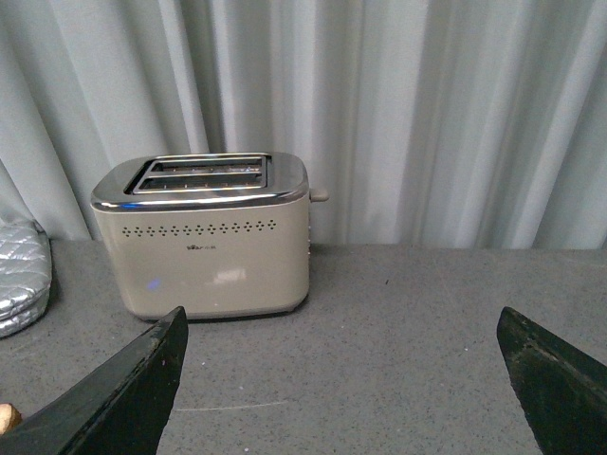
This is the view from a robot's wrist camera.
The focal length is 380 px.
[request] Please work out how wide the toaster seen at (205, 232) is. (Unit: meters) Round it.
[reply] The width of the toaster seen at (205, 232) is 0.24 m.
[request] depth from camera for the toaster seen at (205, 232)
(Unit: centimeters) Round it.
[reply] The toaster seen at (205, 232) appears at a camera distance of 42 cm.
